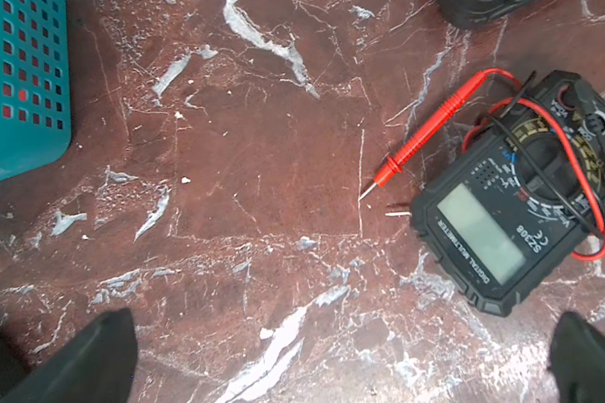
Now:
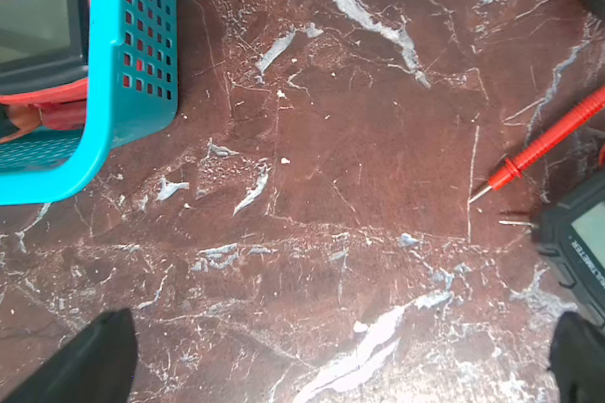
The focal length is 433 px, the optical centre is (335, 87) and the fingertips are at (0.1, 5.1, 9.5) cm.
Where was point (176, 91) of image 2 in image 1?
[69, 120]
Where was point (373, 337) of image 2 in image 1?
[279, 341]
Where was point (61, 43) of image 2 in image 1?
out of view
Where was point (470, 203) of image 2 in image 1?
[360, 200]
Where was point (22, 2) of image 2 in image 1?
out of view
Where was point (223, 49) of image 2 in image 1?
[118, 75]
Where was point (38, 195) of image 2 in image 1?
out of view
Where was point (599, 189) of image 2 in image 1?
[457, 173]
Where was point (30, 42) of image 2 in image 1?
out of view
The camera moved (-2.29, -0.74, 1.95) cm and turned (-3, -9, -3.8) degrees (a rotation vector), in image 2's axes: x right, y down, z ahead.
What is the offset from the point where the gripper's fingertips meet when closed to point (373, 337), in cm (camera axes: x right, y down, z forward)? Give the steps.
In image 1: (279, 341)
Lens distortion: small
With the camera's turn undone = (279, 341) rotated by (3, 9, 3.8) degrees = (333, 307)
Disparity in x = 333 − 373 = -40 px
Pixels from centre = 333 − 335 = -2 px
Depth = (focal length × move right − pixels from centre × move ahead) / disparity = (433 × (-2.29) − (-2) × 1.95) / (-40) = (-991.57 − (-3.9)) / (-40) = -987.67 / (-40) = 24.7 cm
Right of the camera ≈ 2.2 cm
Down from the camera ≈ 13.3 cm
Offset = (right, down, depth) − fingertips = (2.2, 13.3, 24.7) − (0.1, 5.1, 9.5) = (2.1, 8.2, 15.2) cm
Between the fingers? no
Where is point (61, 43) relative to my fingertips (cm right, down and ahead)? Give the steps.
In image 1: out of view, so can't triangulate
Depth by eye ≈ 21.9 cm
Right of the camera = (x − centre x) × depth / focal length = (61 − 335) × 21.9 / 433 = -13.9 cm
Down from the camera = (y − centre y) × depth / focal length = (43 − 87) × 21.9 / 433 = -2.2 cm
Offset = (right, down, depth) − fingertips = (-13.9, -2.2, 21.9) − (0.1, 5.1, 9.5) = (-14.0, -7.3, 12.4) cm
Between the fingers? no
